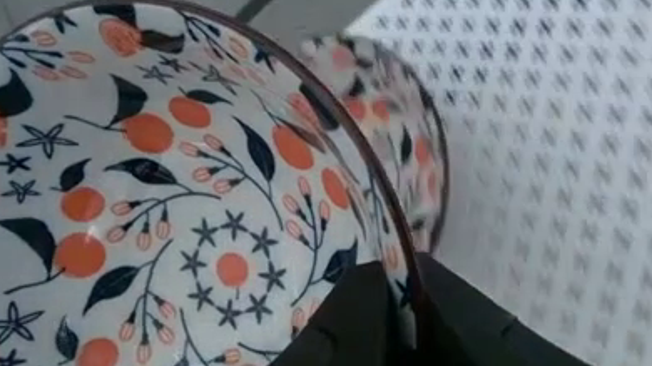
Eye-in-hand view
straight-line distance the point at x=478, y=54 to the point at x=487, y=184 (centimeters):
6
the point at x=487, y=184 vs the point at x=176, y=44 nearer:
point at x=176, y=44
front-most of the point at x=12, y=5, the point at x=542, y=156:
point at x=542, y=156
